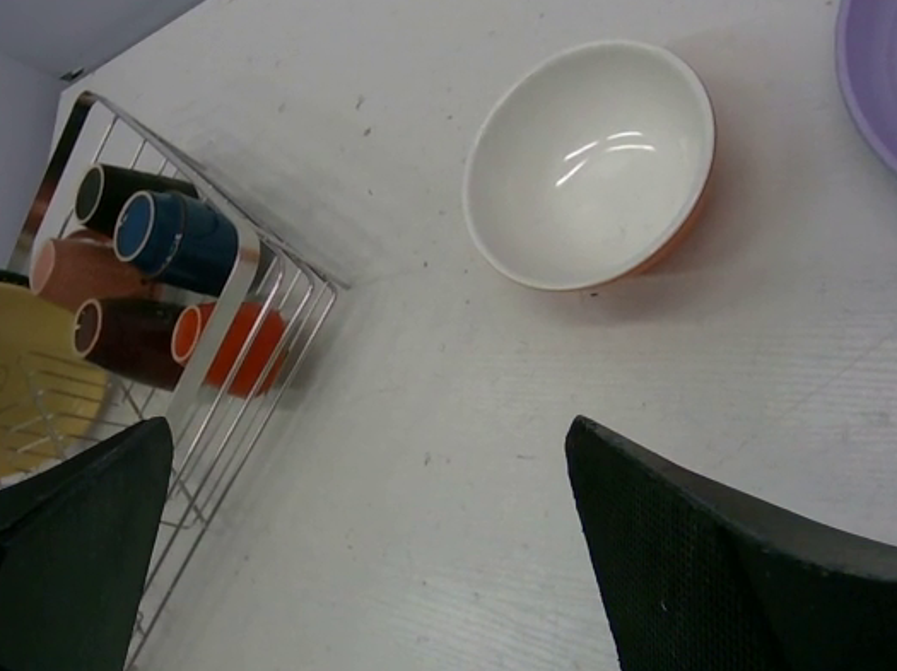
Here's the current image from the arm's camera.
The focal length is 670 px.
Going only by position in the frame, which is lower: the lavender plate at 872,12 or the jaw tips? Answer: the jaw tips
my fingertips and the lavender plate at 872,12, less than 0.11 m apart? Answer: no
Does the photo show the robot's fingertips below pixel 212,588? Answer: no
